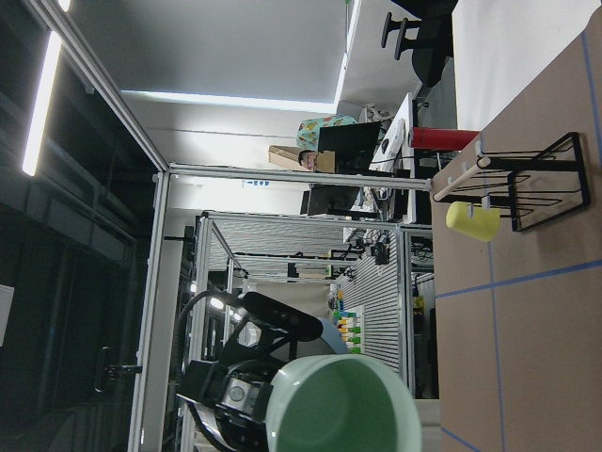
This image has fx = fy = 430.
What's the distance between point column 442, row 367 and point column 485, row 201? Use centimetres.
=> I'd say 76.9 centimetres.
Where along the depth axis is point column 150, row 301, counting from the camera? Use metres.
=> Roughly 1.393 metres from the viewpoint.
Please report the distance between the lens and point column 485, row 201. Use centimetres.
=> Depth: 75.0 centimetres.
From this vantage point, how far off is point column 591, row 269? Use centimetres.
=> Somewhere near 70.3 centimetres.
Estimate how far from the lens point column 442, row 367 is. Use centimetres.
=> That's 133.8 centimetres.
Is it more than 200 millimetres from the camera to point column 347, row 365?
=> Yes.
